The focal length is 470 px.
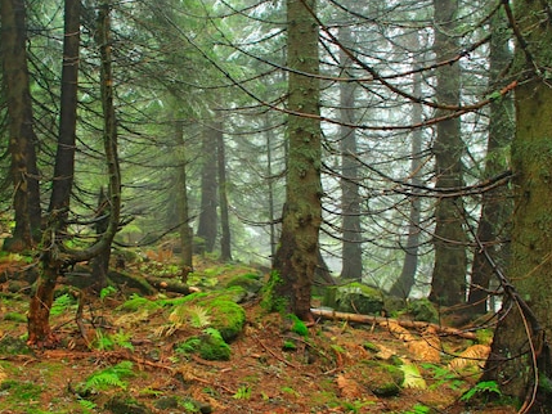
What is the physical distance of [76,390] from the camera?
364cm

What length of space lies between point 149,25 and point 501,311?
9218 mm

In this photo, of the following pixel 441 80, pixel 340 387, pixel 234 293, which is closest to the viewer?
pixel 340 387

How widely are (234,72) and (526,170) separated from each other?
9.08 metres

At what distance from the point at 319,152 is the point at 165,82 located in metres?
4.69

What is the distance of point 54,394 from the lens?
11.6 feet

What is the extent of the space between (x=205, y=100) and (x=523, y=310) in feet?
34.5

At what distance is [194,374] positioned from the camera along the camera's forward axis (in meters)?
4.67

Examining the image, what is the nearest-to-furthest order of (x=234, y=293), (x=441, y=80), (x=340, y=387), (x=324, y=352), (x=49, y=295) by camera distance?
(x=49, y=295), (x=340, y=387), (x=324, y=352), (x=234, y=293), (x=441, y=80)

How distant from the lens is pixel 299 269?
22.6 ft

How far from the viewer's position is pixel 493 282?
41.1 ft

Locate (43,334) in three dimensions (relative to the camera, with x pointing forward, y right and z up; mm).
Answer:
(4493, -2339, -1287)

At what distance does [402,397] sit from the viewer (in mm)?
5181

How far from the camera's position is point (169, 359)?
4.89m

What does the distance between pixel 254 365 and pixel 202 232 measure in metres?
18.7

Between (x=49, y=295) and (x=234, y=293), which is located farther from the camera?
(x=234, y=293)

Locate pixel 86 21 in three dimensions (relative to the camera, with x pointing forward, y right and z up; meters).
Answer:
(9.63, -4.05, 3.99)

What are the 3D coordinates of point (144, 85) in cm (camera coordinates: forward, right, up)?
(1022, -295, 273)

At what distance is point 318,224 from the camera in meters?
6.92

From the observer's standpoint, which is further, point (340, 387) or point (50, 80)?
point (50, 80)

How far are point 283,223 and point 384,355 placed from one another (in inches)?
90.1

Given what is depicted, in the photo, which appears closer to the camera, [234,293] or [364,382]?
[364,382]

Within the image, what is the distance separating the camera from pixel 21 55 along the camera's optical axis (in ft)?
30.5
